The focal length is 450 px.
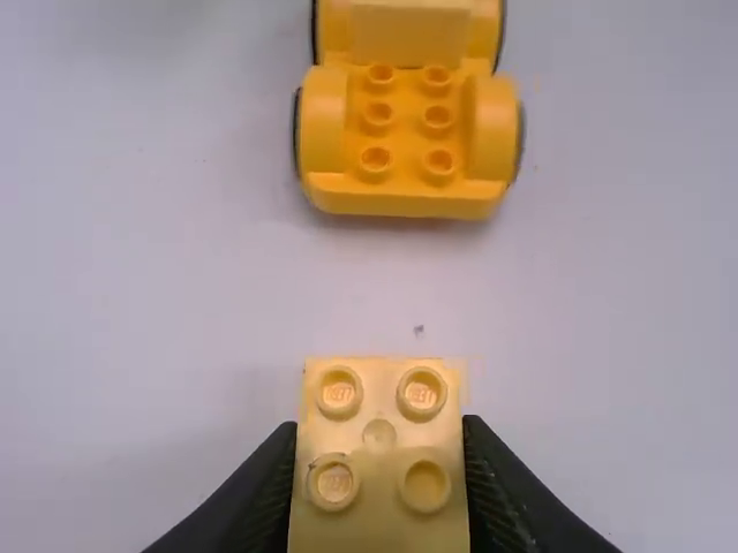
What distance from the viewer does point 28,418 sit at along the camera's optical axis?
106 mm

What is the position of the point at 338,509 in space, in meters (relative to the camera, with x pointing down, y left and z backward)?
(0.041, 0.007, -0.080)

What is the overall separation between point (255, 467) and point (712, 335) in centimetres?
12.2

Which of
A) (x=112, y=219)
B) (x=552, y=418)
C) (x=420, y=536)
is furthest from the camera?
(x=112, y=219)

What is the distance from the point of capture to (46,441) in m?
0.104

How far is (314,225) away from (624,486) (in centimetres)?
10.4

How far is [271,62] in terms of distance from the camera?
0.164 m

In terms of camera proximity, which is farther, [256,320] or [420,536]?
[256,320]

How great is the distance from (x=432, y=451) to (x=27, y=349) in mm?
105

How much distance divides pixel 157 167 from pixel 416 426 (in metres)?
0.113

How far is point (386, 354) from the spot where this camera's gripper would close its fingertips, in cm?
2.6

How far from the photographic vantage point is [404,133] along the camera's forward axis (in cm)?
12.2

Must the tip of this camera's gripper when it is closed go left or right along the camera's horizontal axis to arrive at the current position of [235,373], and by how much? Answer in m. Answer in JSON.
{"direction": "left", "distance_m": 0.036}

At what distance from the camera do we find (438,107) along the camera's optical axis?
123 millimetres

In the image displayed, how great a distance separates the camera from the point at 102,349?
0.114 meters

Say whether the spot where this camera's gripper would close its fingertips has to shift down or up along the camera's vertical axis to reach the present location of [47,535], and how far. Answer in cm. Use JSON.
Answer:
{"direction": "down", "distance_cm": 2.0}

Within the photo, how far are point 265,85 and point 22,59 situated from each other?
88 mm

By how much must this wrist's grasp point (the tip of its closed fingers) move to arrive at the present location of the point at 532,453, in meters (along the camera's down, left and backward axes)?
(0.007, -0.036, -0.012)

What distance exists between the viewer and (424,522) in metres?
0.081

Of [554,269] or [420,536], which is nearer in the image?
[420,536]

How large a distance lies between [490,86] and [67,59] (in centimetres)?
15.2

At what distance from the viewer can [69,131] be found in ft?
0.479

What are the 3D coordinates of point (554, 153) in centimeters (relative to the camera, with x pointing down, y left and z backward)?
(-4.2, -5.8, -14.9)

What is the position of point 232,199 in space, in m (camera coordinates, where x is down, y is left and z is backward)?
(-0.025, 0.044, -0.136)

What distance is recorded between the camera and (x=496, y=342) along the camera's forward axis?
0.119 m

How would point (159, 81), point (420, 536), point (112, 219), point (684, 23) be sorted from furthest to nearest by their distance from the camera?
point (684, 23) > point (159, 81) > point (112, 219) > point (420, 536)
